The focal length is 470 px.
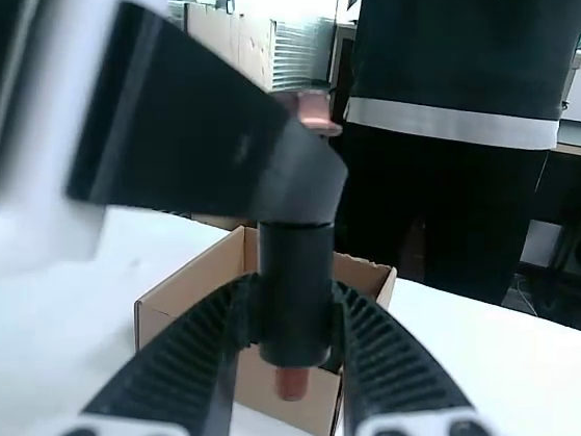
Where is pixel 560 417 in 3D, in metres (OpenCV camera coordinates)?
(0.198, 0.146, 0.335)

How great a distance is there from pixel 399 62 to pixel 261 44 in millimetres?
784

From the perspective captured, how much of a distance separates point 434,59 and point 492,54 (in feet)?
0.286

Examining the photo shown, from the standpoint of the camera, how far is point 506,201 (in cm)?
82.8

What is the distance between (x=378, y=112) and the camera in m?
0.841

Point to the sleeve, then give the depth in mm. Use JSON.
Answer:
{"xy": [296, 271], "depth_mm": 126}

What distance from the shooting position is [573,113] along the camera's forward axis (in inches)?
68.58

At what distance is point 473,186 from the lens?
831 mm

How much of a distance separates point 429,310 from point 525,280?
5.254ft

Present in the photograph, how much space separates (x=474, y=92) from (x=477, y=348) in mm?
493

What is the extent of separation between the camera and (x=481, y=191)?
828 mm

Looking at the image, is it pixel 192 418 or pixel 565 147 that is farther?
pixel 565 147

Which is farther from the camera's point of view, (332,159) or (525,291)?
(525,291)

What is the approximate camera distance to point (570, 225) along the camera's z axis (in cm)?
160.5

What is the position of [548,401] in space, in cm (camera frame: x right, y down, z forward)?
(19.7, 14.0, 35.0)

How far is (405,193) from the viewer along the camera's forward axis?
3.009ft

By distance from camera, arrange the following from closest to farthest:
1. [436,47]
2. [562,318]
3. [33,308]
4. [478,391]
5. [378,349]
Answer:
[378,349] < [478,391] < [33,308] < [436,47] < [562,318]

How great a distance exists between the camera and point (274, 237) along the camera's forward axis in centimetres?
12.5
